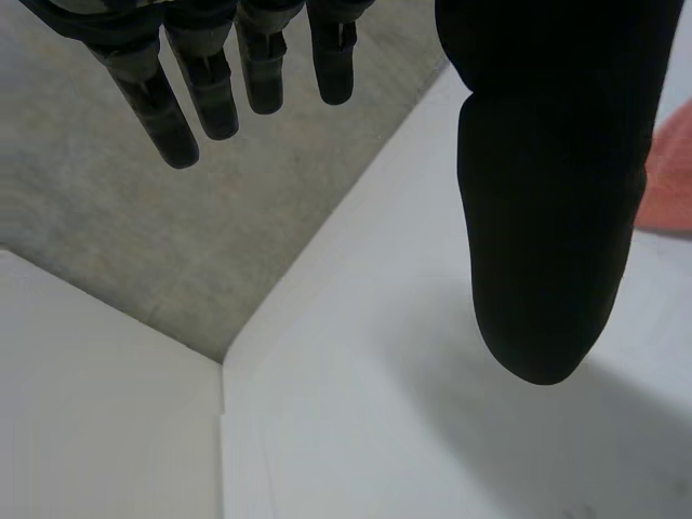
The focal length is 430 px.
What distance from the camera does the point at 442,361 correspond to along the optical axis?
12.34 inches

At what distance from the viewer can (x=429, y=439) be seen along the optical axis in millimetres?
281

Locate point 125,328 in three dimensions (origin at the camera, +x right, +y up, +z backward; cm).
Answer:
(-32.9, -9.7, -62.8)

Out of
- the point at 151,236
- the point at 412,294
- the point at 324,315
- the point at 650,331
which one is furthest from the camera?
the point at 151,236

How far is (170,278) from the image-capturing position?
0.68 metres

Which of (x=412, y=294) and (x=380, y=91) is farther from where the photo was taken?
(x=380, y=91)

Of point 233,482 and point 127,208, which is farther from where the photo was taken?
point 127,208

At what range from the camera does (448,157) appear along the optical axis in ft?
1.64

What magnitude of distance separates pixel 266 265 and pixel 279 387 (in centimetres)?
26.9

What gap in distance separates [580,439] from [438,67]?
641 millimetres

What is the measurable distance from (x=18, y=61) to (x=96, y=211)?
0.21 m

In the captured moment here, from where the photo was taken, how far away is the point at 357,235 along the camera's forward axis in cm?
57.6

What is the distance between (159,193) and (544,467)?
606 millimetres

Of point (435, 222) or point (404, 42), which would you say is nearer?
point (435, 222)

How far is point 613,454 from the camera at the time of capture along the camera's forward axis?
0.20 m

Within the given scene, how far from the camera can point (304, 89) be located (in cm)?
65.1

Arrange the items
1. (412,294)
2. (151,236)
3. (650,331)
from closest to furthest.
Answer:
1. (650,331)
2. (412,294)
3. (151,236)

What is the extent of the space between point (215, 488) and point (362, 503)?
0.782 ft

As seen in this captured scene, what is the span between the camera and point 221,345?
0.73 m

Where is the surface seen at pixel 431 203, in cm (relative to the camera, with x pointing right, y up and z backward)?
(9.3, 6.5, -46.6)

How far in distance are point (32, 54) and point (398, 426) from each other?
2.076 ft

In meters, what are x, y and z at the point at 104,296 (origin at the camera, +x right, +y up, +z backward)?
(-0.378, -0.052, -0.656)

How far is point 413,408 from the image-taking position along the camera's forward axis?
309mm
